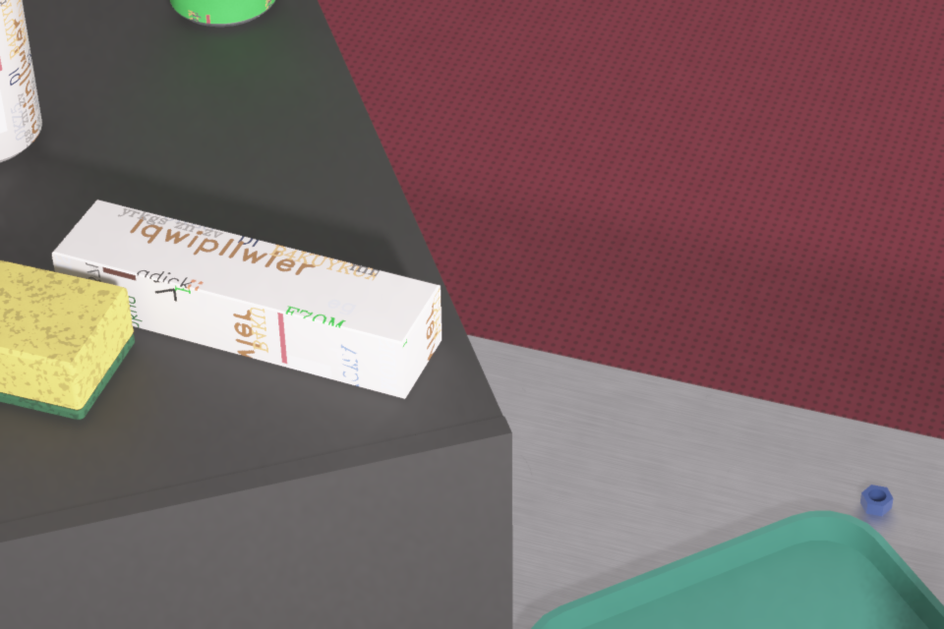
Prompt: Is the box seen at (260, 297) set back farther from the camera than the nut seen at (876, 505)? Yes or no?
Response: no

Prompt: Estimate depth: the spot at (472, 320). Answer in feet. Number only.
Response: 9.9

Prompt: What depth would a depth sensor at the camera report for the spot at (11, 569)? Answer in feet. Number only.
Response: 3.6

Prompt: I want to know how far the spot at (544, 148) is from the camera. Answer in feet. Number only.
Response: 10.8

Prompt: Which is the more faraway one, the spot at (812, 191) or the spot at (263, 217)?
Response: spot at (812, 191)

